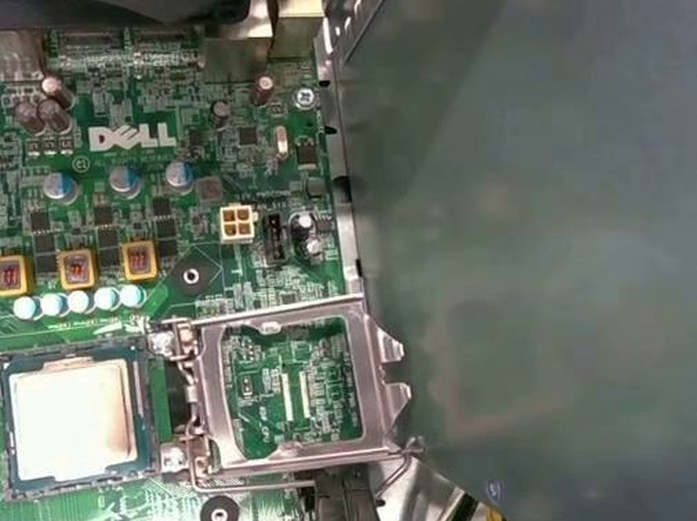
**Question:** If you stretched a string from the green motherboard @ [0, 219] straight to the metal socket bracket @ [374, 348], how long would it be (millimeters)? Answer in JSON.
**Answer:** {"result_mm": 118}

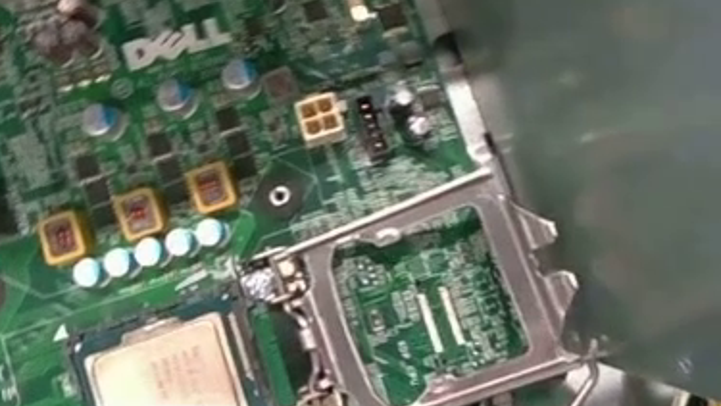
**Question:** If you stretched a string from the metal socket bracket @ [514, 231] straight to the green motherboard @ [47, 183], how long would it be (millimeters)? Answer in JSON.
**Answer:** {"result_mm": 115}

